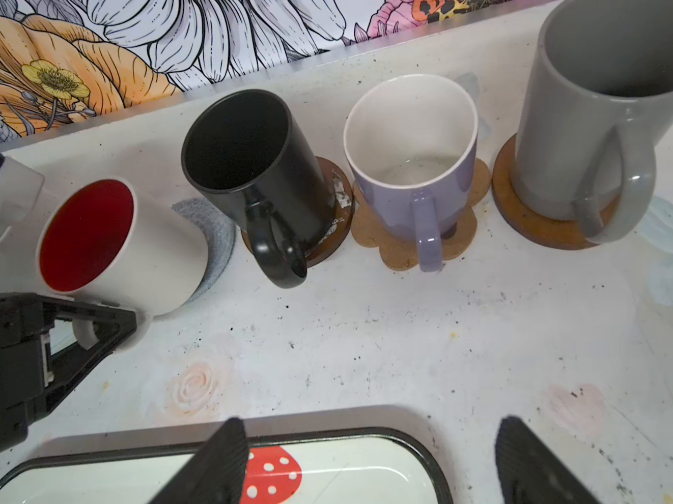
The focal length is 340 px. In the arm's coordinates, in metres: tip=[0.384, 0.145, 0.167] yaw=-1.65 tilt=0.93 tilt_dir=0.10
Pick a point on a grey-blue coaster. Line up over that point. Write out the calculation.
Grey-blue coaster: pixel (195, 209)
Where the gripper would land: (420, 422)
Error right in the picture ≈ -0.215 m
Error up in the picture ≈ 0.184 m
Picture right, in the arm's axes = (cos(yaw), sin(yaw)) = (cos(-1.65), sin(-1.65)) = (-0.079, -0.997)
Picture up, in the arm's axes = (-sin(yaw), cos(yaw)) = (0.997, -0.079)
Move = error right · picture right + error up · picture up = -0.215 · (-0.079, -0.997) + 0.184 · (0.997, -0.079) = (0.200, 0.200) m
Goal = tip + move = (0.384, 0.145) + (0.200, 0.200) = (0.584, 0.345) m
Length of the move = √(0.200² + 0.200²) = 0.283 m
Lined up already (within 0.02 m)? 0.283 ≥ 0.02, so no
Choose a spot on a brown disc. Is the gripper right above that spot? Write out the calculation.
Brown disc: pixel (559, 234)
Where the gripper would land: (420, 422)
Error right in the picture ≈ 0.114 m
Error up in the picture ≈ 0.118 m
Picture right, in the arm's axes = (cos(yaw), sin(yaw)) = (cos(-1.65), sin(-1.65)) = (-0.079, -0.997)
Picture up, in the arm's axes = (-sin(yaw), cos(yaw)) = (0.997, -0.079)
Move = error right · picture right + error up · picture up = 0.114 · (-0.079, -0.997) + 0.118 · (0.997, -0.079) = (0.109, -0.123) m
Goal = tip + move = (0.384, 0.145) + (0.109, -0.123) = (0.493, 0.022) m
Length of the move = √(0.109² + (-0.123)²) = 0.164 m
Lined up (within 0.02 m)? 0.164 ≥ 0.02, so no
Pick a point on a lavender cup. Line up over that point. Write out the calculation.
Lavender cup: pixel (413, 122)
Where the gripper would land: (420, 422)
Error right in the picture ≈ 0.014 m, ignoring height (the point only appears left of the landing spot because of the viewpoint)
Error up in the picture ≈ 0.195 m
Picture right, in the arm's axes = (cos(yaw), sin(yaw)) = (cos(-1.65), sin(-1.65)) = (-0.079, -0.997)
Picture up, in the arm's axes = (-sin(yaw), cos(yaw)) = (0.997, -0.079)
Move = error right · picture right + error up · picture up = 0.014 · (-0.079, -0.997) + 0.195 · (0.997, -0.079) = (0.193, -0.029) m
Goal = tip + move = (0.384, 0.145) + (0.193, -0.029) = (0.577, 0.116) m
Length of the move = √(0.193² + (-0.029)²) = 0.195 m
Lined up already (within 0.02 m)? 0.195 ≥ 0.02, so no
